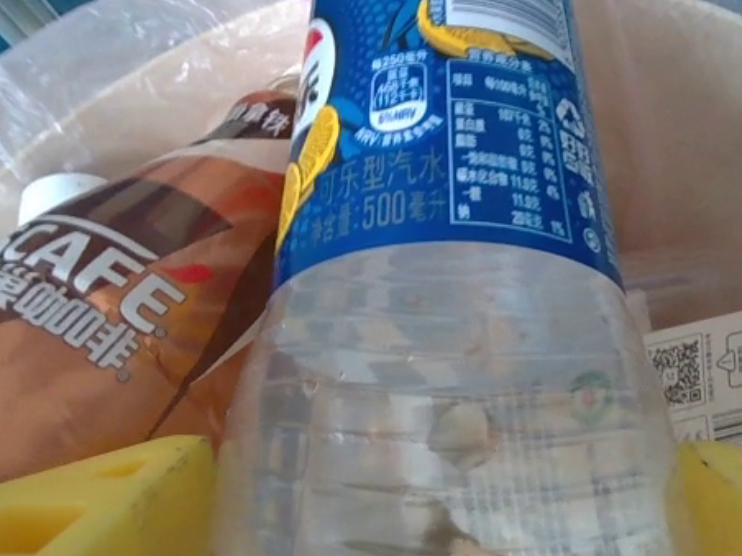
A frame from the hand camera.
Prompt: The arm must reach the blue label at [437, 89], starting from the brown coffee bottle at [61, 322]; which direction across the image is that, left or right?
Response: right

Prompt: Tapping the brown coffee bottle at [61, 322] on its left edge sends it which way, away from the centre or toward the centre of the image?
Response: toward the centre

